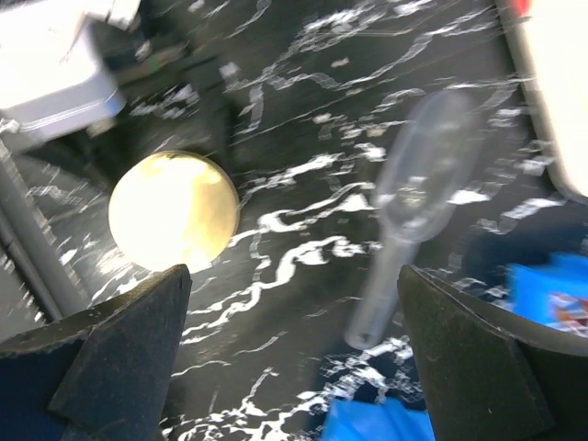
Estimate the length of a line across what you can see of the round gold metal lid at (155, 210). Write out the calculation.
Physical size ≈ 8.7 cm
Edge pixels: (108, 208), (238, 214)
Size in the image = √((238 − 108)² + (214 − 208)²) = 130 px
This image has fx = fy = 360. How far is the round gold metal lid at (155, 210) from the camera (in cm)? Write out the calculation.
Distance from the camera = focal length × physical size ÷ size in the image = 360 × 8.7 ÷ 130 = 24.1 cm
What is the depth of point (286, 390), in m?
0.348
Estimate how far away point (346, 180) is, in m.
0.322
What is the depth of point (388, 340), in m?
0.349
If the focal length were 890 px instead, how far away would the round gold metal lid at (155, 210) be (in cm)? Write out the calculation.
Distance from the camera = focal length × physical size ÷ size in the image = 890 × 8.7 ÷ 130 = 59.6 cm
